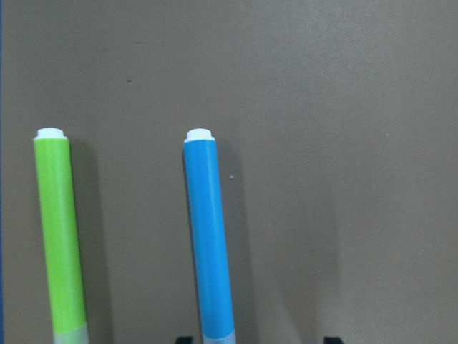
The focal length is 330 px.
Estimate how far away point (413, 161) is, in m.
0.17
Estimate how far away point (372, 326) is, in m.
0.16
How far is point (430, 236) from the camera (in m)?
0.16
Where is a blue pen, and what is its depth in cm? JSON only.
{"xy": [201, 157], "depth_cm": 15.4}
